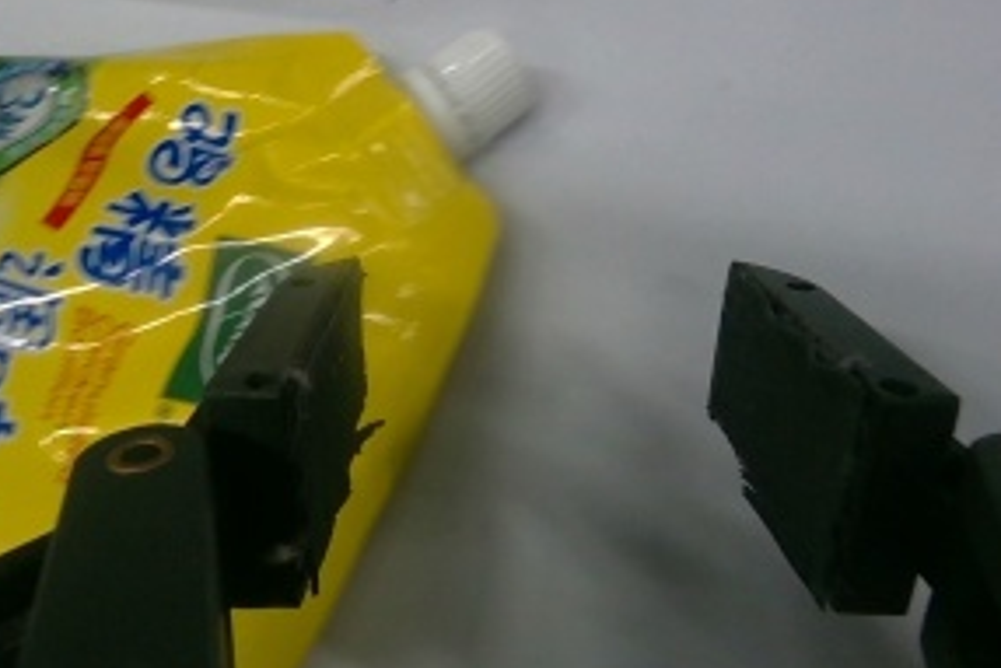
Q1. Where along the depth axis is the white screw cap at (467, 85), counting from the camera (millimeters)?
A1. 163 millimeters.

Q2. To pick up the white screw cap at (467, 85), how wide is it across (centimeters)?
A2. 2.3 centimeters.

